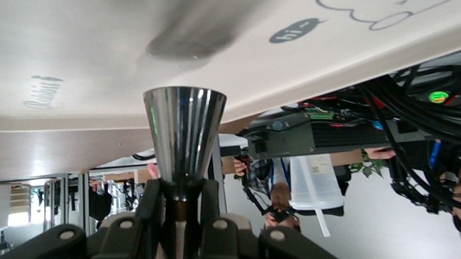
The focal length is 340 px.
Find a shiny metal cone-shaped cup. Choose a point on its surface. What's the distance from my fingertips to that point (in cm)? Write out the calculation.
Where the fingertips would meet: at (181, 212), depth ≈ 16.4 cm
Shiny metal cone-shaped cup: at (185, 114), depth ≈ 14.9 cm
Forward = object depth - fingertip depth = 14.9 - 16.4 = -1.5 cm
Right of the fingertips ≈ 0.3 cm
Down from the fingertips ≈ -5.0 cm
Total distance = √(forward² + right² + down²) = √((-1.5)² + 0.3² + (-5.0)²) = 5.2 cm
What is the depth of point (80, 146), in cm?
52.8
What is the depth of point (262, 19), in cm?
13.9
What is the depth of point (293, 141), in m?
0.450
